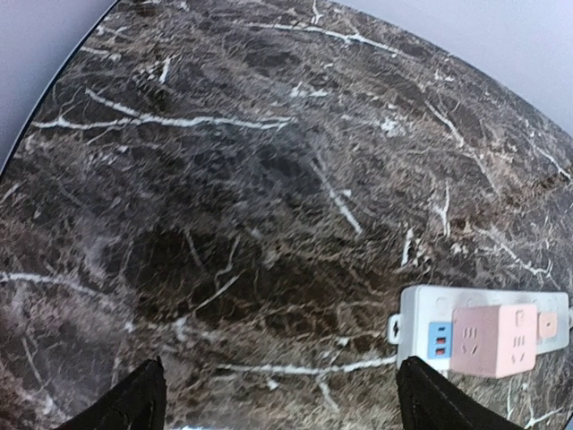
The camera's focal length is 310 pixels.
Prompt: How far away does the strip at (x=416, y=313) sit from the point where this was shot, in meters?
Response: 0.239 meters

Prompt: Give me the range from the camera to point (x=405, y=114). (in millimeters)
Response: 352 millimeters

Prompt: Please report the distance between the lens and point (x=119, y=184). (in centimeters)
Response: 25.2 centimeters

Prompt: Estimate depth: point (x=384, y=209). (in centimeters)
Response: 29.9 centimeters

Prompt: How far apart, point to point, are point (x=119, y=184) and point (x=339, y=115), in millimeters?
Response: 240 millimeters

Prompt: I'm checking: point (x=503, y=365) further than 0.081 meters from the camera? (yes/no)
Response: Yes

